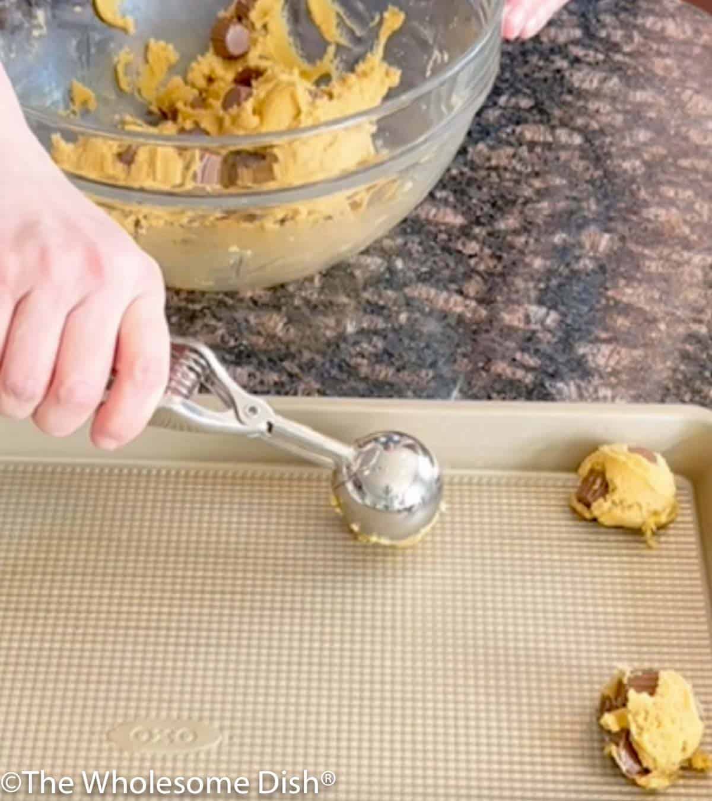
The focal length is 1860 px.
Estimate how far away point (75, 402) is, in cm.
60.7
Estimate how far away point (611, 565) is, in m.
0.735
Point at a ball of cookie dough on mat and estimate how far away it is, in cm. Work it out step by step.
Position in the image: (652, 727)
Endpoints: (629, 671), (675, 780)
Span in pixels = sqrt((675 - 629)^2 + (780 - 671)^2) = 118 px
Real span: about 4.3 cm
Depth = focal length * real span / span in pixels = 1860 * 4.3 / 118 = 67.8 cm
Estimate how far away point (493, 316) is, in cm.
81.3
